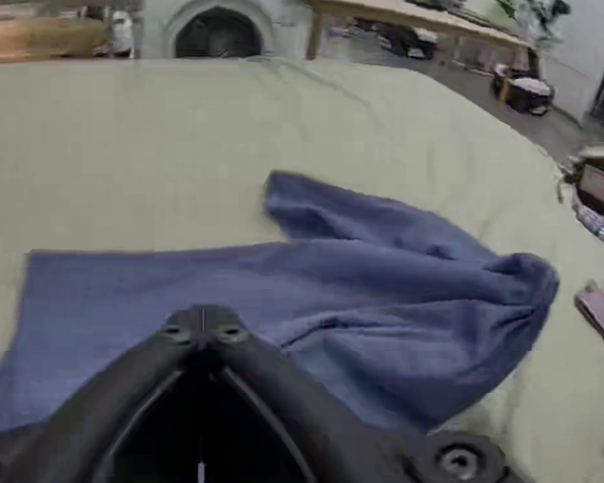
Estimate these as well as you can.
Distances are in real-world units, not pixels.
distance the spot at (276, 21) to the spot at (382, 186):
1000 millimeters.
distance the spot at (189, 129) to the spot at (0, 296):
391 millimeters.
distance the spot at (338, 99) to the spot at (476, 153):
327 millimeters.
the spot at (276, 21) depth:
1219 millimeters.
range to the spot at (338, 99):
785 millimeters.
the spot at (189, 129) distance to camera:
553 millimeters.
